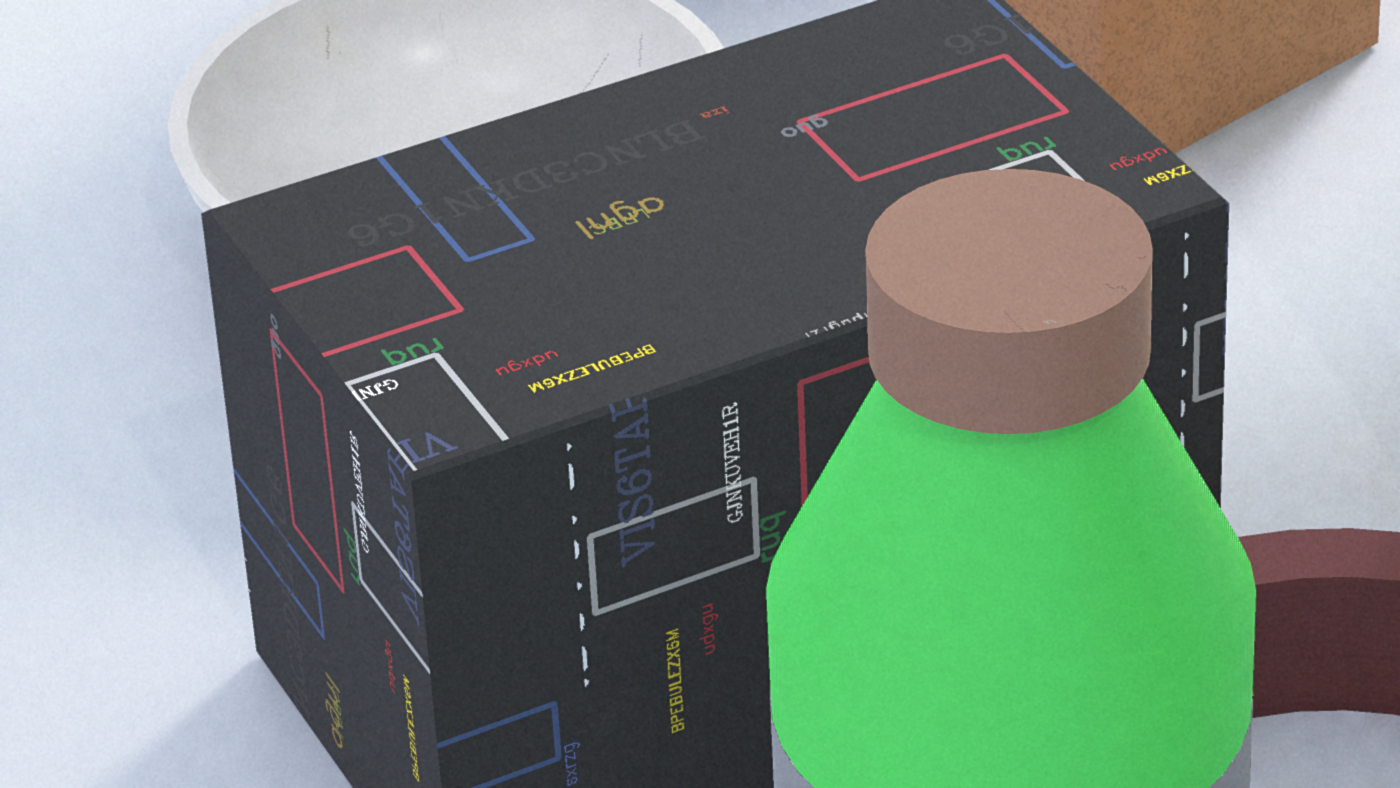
Taking 17 inches as the threshold, is the box at x=621, y=384 beyond it from the camera? Yes or no?
Yes
quick q: the bottle at x=1010, y=524 under 34 inches from the cam? Yes or no?
Yes
Of point x=951, y=479 and point x=1193, y=318, which is a longer way from the camera?
It's point x=1193, y=318.
